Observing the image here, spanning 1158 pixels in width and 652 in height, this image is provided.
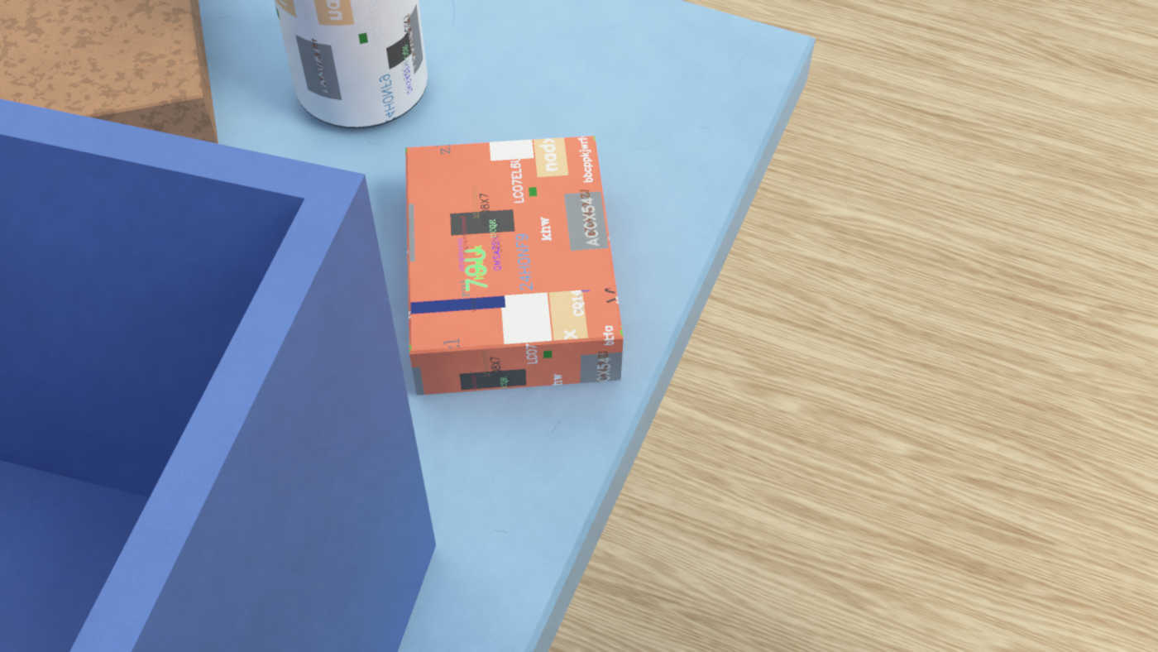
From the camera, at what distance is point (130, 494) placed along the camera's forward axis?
0.398 meters

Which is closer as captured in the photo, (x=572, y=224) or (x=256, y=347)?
(x=256, y=347)

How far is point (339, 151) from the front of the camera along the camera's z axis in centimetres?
49.0

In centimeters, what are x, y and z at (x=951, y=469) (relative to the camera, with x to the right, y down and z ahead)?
(37.7, 14.5, 127.2)

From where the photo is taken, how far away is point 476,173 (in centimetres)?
44.9

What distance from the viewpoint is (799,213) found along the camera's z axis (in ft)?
4.817

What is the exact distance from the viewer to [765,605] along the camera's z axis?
1186 mm

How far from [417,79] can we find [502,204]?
0.274ft

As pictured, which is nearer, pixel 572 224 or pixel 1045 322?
pixel 572 224

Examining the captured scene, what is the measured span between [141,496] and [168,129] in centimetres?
15.1

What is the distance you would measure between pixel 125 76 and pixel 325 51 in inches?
3.12

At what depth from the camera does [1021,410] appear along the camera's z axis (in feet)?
4.309

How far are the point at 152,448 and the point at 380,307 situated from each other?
122 millimetres

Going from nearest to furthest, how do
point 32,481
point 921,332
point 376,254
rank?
point 376,254 → point 32,481 → point 921,332

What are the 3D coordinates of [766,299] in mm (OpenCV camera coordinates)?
(208, -30, 1395)

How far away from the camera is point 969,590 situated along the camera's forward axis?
119.6 centimetres

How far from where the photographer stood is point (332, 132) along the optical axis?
49.6cm
